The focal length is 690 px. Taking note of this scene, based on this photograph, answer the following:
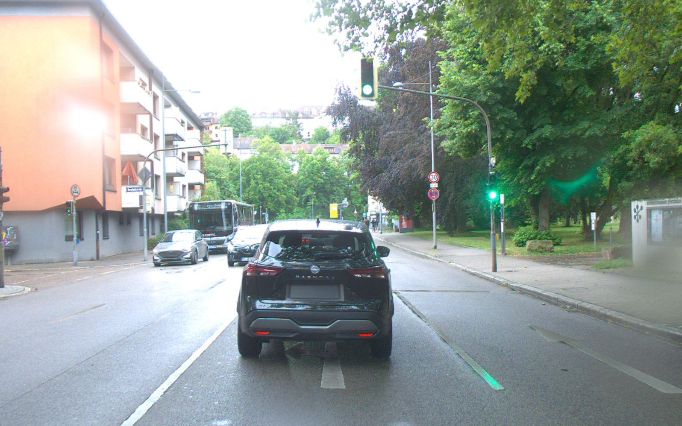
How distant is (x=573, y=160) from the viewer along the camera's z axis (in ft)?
104

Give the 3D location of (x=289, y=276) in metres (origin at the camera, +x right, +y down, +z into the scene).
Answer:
(-0.55, 0.65, 7.33)

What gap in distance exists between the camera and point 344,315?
732 centimetres

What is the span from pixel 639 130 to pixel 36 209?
26524mm

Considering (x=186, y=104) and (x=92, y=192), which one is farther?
(x=186, y=104)

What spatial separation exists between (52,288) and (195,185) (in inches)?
1940

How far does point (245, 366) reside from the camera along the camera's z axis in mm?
7431

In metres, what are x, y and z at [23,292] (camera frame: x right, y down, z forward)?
(-8.44, 2.02, 18.27)

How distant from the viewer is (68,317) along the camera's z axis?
1245 centimetres

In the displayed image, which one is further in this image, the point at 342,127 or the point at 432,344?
the point at 342,127

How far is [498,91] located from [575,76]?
11.5 ft

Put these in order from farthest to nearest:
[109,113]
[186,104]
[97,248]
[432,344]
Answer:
[186,104]
[109,113]
[97,248]
[432,344]

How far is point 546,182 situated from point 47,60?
78.7 feet

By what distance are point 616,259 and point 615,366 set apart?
14048 millimetres

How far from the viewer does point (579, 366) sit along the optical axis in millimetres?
7718

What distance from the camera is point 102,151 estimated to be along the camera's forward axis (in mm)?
34066

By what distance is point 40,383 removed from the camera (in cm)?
692

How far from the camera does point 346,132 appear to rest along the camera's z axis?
213 ft

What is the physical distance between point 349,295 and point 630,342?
14.6ft

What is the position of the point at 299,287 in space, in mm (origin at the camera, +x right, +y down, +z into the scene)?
(-447, 762, 7420)

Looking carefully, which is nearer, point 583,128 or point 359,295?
point 359,295

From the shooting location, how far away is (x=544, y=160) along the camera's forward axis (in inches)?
1262

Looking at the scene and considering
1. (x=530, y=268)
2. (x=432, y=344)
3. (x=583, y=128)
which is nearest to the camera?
(x=432, y=344)
